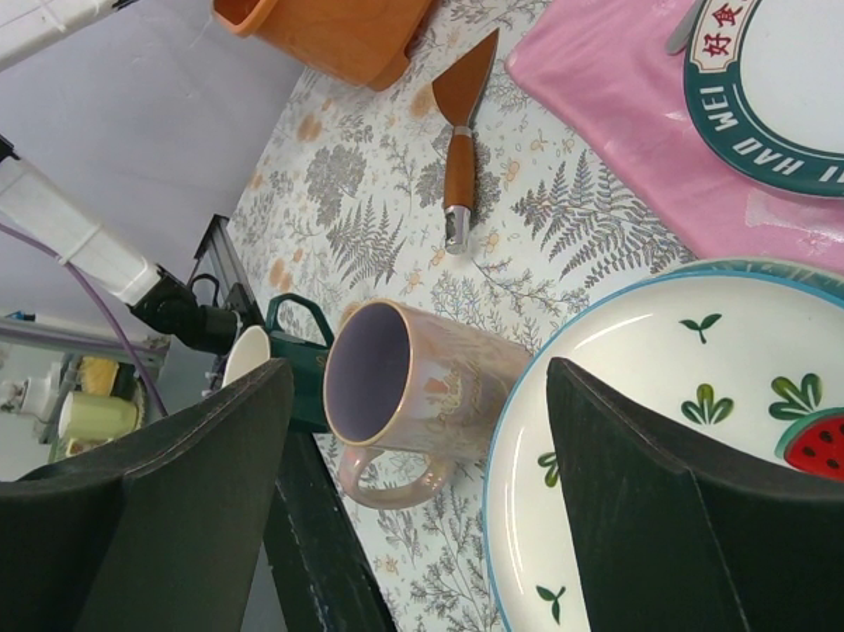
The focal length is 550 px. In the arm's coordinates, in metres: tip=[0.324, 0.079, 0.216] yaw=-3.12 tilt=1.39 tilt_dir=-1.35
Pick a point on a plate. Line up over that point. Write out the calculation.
Plate: at (767, 350)
Where the gripper would land: (713, 454)
Offset right in the picture ≈ 0.046 m
Offset up in the picture ≈ 0.034 m
Picture right, in the arm's axes = (cos(yaw), sin(yaw)) = (cos(-3.12), sin(-3.12)) = (-1.000, -0.022)
Picture up, in the arm's axes = (-sin(yaw), cos(yaw)) = (0.022, -1.000)
Move = offset right · picture right + offset up · picture up = 0.046 · (-1.000, -0.022) + 0.034 · (0.022, -1.000) = (-0.045, -0.035) m
Target = tip + move = (0.324, 0.079) + (-0.045, -0.035) = (0.279, 0.044) m
Distance to move = √((-0.045)² + (-0.035)²) = 0.057 m
Lined up already (within 0.02 m)? 0.057 ≥ 0.02, so no
